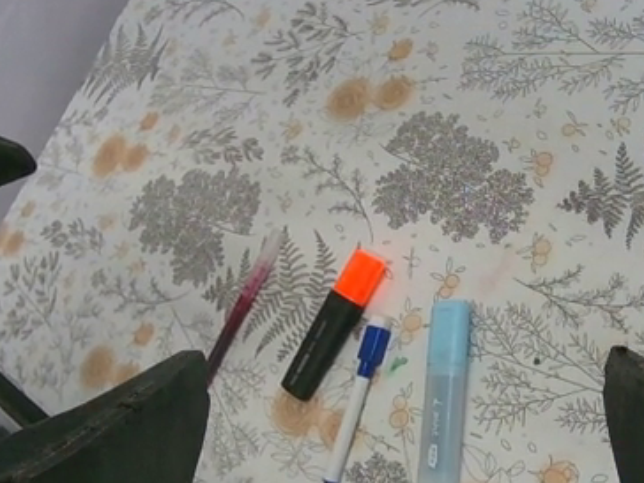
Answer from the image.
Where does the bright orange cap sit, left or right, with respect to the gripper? Left.
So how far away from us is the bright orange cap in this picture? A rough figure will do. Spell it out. Forty-six centimetres.
